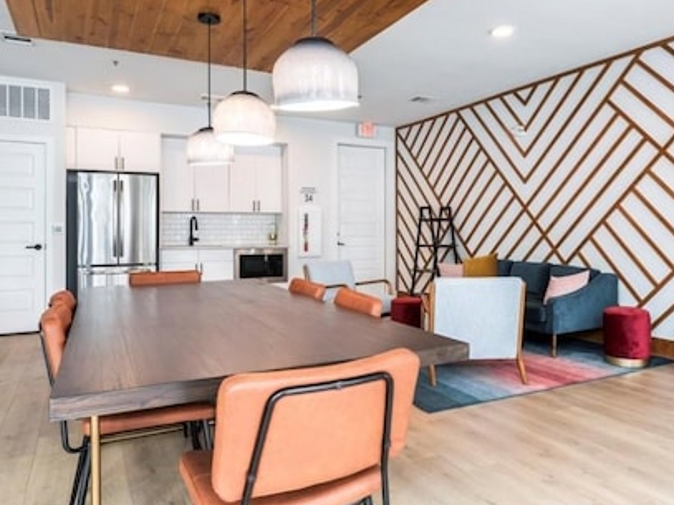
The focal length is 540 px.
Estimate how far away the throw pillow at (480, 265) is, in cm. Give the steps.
Opposite edges: (462, 265), (498, 265)
Physical size ≈ 37.9 cm
Apparent size = 498 - 462 = 36 px
Distance from the camera = focal length × physical size / apparent size = 540 × 37.9 / 36 = 568.5 cm
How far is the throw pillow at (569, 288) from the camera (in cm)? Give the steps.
Opposite edges: (545, 290), (590, 274)
Physical size ≈ 39.7 cm
Apparent size = √((590 - 545)² + (290 - 274)²) = 48 px
Distance from the camera = focal length × physical size / apparent size = 540 × 39.7 / 48 = 446.6 cm
